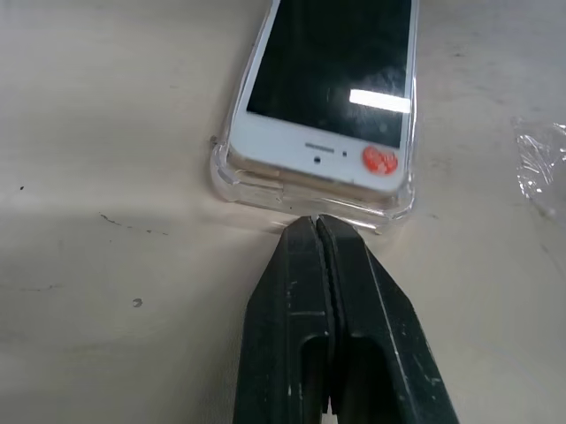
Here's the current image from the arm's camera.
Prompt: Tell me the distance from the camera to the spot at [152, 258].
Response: approximately 9.4 cm

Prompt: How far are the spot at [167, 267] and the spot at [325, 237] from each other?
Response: approximately 4.3 cm

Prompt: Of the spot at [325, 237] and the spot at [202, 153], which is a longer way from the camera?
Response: the spot at [202, 153]

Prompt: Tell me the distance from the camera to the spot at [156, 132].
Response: approximately 10.8 cm

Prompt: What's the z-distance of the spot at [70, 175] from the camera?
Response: approximately 10.0 cm

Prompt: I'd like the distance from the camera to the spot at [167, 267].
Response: approximately 9.3 cm

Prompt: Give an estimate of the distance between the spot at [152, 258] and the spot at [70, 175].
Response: approximately 3.6 cm

